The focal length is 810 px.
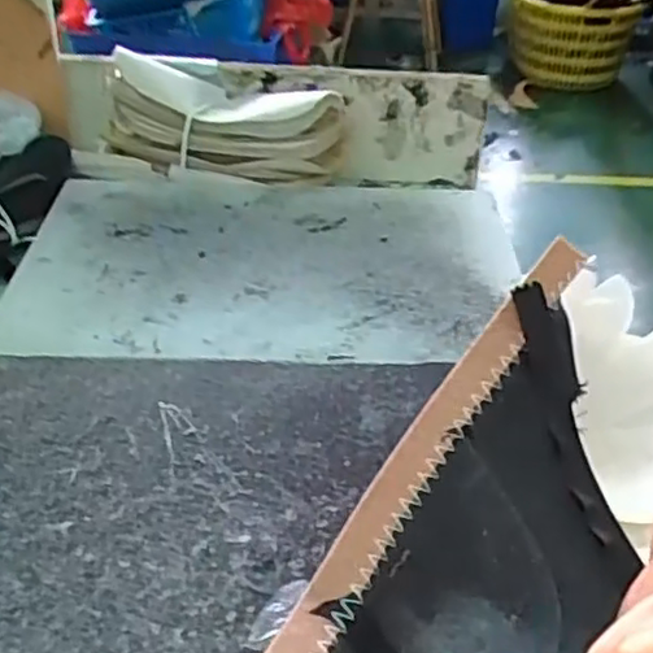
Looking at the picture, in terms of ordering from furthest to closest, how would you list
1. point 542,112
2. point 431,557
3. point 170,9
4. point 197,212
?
point 542,112 → point 170,9 → point 197,212 → point 431,557

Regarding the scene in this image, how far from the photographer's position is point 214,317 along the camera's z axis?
434mm

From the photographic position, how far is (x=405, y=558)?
272 millimetres

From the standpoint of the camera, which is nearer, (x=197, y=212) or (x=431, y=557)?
(x=431, y=557)

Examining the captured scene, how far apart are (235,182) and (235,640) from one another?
346mm

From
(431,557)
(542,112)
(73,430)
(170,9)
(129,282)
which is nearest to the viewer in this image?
(431,557)

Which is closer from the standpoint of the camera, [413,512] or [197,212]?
[413,512]

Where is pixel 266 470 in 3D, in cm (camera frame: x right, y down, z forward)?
(-2.6, 6.2, 34.4)

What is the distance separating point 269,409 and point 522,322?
12.7 cm

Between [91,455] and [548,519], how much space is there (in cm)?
19.3

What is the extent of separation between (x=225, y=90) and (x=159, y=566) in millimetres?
383

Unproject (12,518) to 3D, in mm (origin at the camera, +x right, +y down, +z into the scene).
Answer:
(-125, 77, 320)

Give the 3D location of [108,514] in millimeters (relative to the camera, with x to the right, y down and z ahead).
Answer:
(-88, 76, 323)

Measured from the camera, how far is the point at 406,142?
1.994 feet

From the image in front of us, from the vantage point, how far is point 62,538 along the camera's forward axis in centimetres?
31.3

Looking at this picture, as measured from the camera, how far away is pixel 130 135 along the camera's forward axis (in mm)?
560

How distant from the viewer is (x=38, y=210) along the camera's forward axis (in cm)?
52.9

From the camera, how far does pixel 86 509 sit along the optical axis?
325 millimetres

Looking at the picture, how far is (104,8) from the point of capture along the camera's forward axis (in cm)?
206.1

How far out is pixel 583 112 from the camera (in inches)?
107.84

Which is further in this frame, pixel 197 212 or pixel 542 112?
pixel 542 112

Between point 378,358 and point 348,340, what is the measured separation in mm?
22

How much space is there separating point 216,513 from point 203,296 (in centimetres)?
15.8
